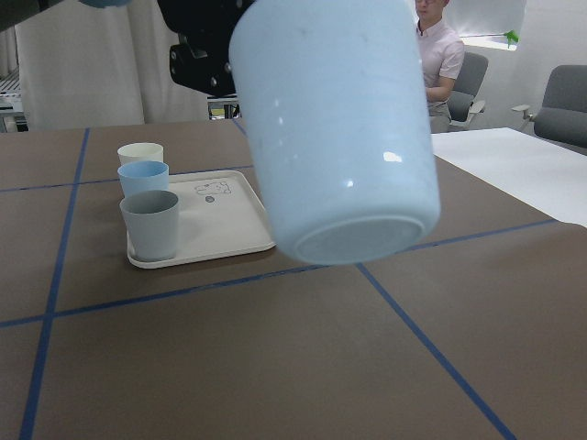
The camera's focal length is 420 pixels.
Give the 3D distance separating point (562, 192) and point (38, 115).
180.0 centimeters
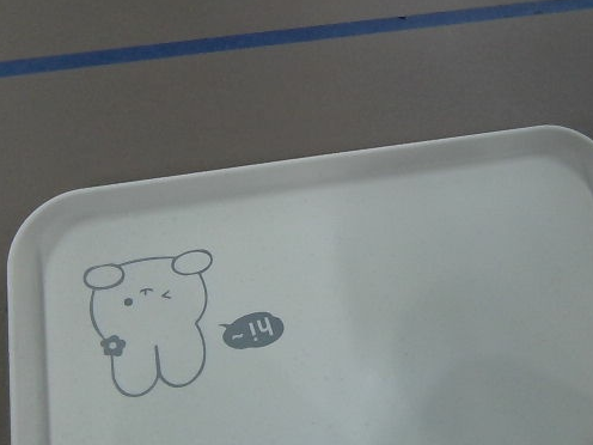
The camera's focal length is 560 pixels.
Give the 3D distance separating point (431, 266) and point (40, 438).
19.4 centimeters
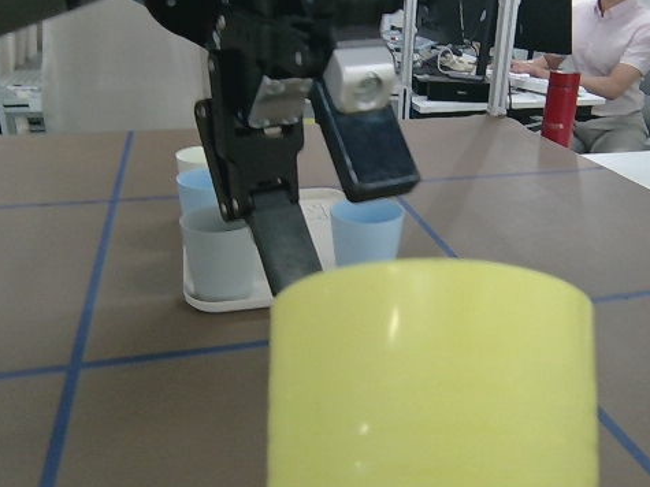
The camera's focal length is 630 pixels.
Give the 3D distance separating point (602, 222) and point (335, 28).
73.2 centimeters
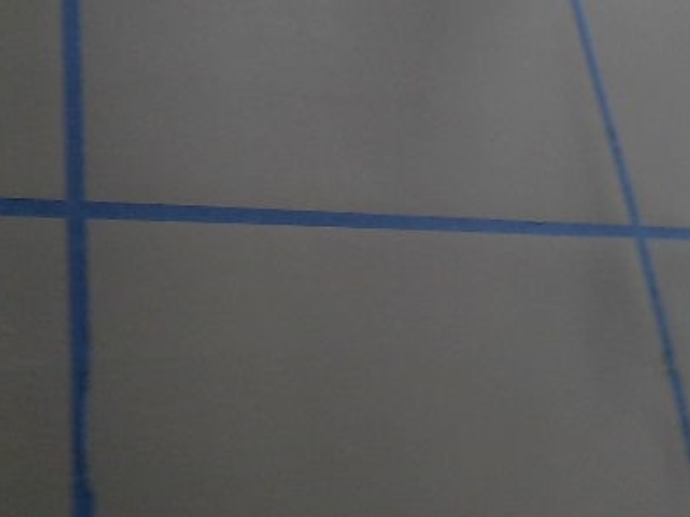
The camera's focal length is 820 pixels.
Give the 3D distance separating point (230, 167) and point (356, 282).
9.9 centimeters
